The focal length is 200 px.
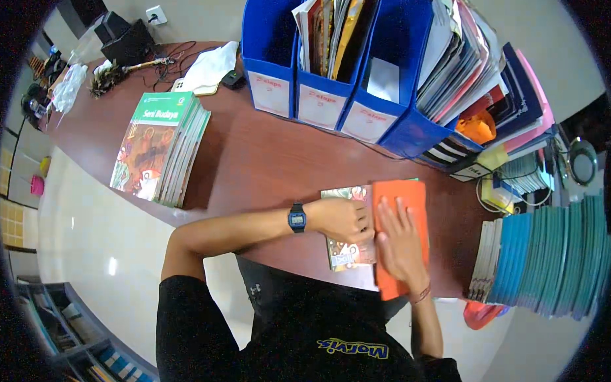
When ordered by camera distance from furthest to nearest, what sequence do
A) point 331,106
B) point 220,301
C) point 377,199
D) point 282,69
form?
point 220,301, point 377,199, point 331,106, point 282,69

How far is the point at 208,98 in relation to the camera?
1.571ft

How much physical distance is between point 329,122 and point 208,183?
31.0cm

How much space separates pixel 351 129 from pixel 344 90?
0.123 metres

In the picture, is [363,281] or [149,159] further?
[363,281]

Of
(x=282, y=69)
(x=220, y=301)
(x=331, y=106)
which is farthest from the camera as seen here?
(x=220, y=301)

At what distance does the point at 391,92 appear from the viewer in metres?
0.342

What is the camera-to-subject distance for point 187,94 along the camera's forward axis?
1.180ft

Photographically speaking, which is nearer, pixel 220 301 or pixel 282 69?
pixel 282 69

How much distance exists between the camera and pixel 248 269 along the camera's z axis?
23.03 inches

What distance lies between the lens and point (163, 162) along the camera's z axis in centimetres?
32.7

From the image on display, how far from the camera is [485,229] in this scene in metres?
0.437

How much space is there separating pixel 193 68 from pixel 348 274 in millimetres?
728

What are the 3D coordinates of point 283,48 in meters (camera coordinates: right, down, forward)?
(-0.040, -0.243, 0.282)

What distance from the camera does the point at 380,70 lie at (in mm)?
358

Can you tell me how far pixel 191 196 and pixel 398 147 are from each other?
1.668 ft

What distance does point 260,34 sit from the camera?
273mm

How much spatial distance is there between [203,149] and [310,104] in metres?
0.274

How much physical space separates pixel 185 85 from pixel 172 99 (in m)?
0.175

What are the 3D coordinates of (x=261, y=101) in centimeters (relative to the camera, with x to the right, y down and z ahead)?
(-10.1, -20.2, 41.9)

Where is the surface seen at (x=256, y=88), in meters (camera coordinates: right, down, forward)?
(-0.105, -0.216, 0.381)

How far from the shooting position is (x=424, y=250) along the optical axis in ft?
1.322

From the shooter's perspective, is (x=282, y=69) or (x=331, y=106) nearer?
(x=282, y=69)
